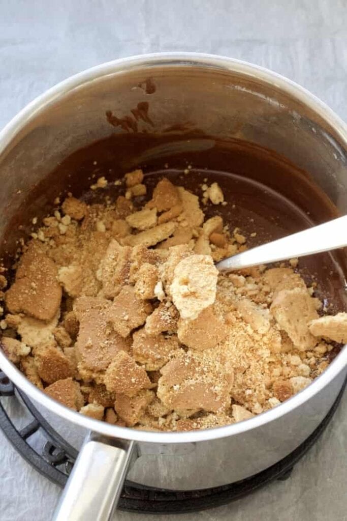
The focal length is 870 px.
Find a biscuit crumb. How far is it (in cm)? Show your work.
Location: (194, 285)
Endpoints: (186, 318), (201, 255)
Apparent size = √((201 − 186)² + (318 − 255)²) = 65 px
Real size ≈ 3.1 cm
Distance = focal length × real size ÷ apparent size = 870 × 3.1 ÷ 65 = 41.5 cm
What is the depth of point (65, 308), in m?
0.457
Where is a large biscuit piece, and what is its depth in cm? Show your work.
Location: (96, 334)
Endpoints: (89, 297), (103, 370)
Apparent size = √((103 − 89)² + (370 − 297)²) = 74 px
Real size ≈ 3.6 cm
Distance = focal length × real size ÷ apparent size = 870 × 3.6 ÷ 74 = 42.3 cm
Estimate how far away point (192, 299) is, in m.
0.413
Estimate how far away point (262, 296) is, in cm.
45.3
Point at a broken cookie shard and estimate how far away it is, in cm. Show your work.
Location: (35, 286)
Endpoints: (34, 318), (35, 243)
Apparent size = √((35 − 34)² + (318 − 243)²) = 75 px
Real size ≈ 3.8 cm
Distance = focal length × real size ÷ apparent size = 870 × 3.8 ÷ 75 = 44.1 cm
